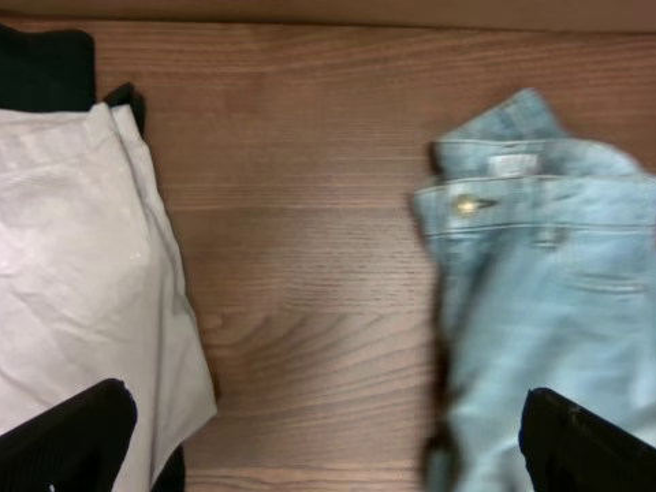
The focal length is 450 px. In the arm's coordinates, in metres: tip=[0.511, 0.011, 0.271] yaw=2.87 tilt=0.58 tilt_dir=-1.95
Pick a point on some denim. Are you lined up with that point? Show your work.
Denim: at (574, 319)
Going straight down, the gripper lands at: (304, 326)
Gap right in the picture ~ 0.216 m
Gap up in the picture ~ 0.007 m
Picture right, in the arm's axes = (cos(yaw), sin(yaw)) = (cos(2.87), sin(2.87)) = (-0.963, 0.268)
Picture up, in the arm's axes = (-sin(yaw), cos(yaw)) = (-0.268, -0.963)
Move = gap right * picture right + gap up * picture up = 0.216 * (-0.963, 0.268) + 0.007 * (-0.268, -0.963) = (-0.210, 0.051) m
Target = tip + move = (0.511, 0.011) + (-0.210, 0.051) = (0.301, 0.062) m
Distance to move = sqrt((-0.210)**2 + 0.051**2) = 0.216 m
Lined up (within 0.02 m)? 0.216 >= 0.02, so no
